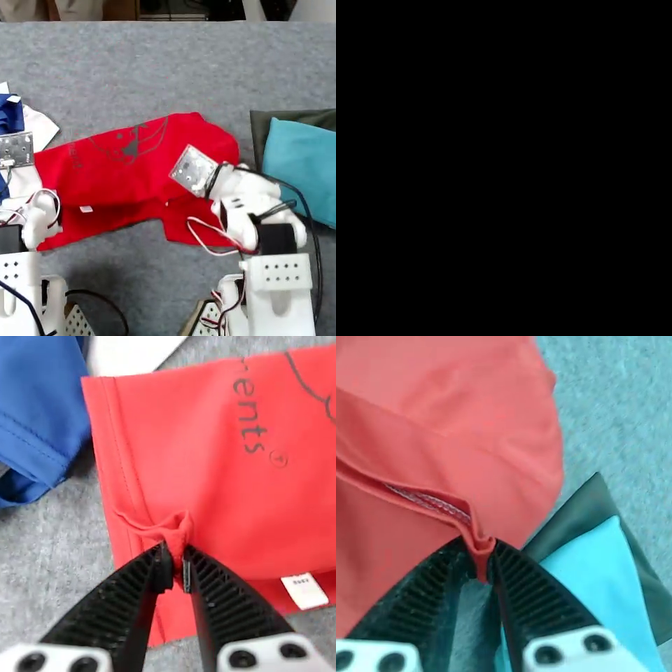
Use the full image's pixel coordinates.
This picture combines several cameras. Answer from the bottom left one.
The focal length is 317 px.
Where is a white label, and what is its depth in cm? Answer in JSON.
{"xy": [304, 591], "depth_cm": 17.1}
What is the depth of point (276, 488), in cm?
16.5
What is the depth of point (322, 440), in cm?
17.1
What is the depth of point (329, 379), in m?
0.17
